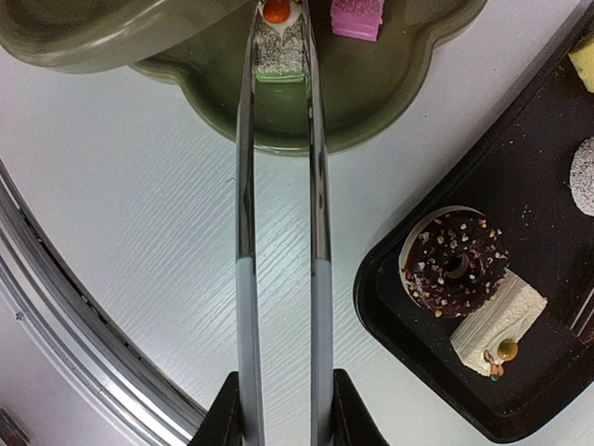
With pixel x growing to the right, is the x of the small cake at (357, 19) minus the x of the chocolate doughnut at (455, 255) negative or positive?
negative
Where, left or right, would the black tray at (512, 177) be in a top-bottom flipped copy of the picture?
right
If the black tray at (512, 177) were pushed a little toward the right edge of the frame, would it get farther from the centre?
yes
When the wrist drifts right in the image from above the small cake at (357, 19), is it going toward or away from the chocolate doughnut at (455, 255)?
toward
